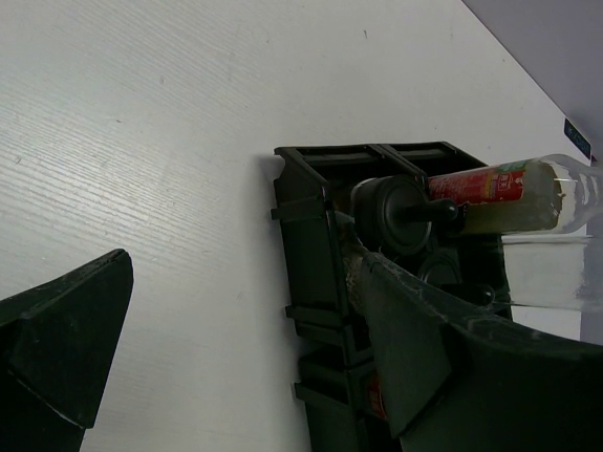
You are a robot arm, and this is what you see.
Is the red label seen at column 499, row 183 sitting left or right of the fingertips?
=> Right
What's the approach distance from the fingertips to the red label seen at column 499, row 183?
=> Roughly 0.151 m
